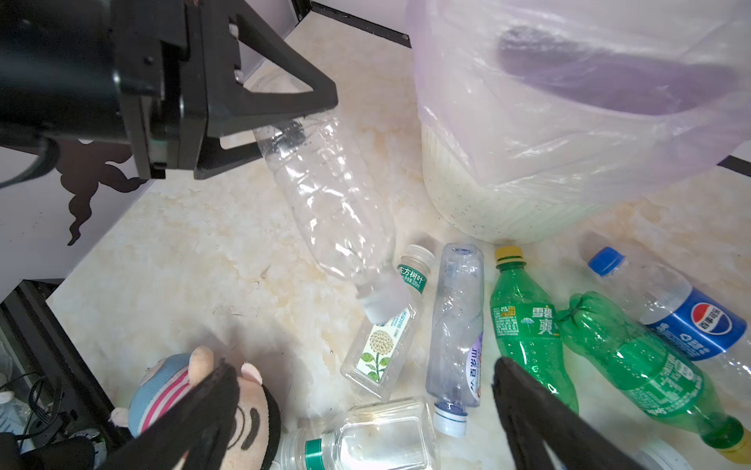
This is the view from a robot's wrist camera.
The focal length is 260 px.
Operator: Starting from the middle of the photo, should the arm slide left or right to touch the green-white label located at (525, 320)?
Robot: right
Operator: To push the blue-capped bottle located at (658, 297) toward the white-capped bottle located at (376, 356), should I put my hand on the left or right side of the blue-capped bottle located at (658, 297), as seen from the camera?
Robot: right
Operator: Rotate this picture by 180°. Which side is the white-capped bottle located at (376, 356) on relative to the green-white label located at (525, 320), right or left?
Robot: right
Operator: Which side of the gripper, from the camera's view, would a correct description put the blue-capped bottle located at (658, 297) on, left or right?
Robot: right
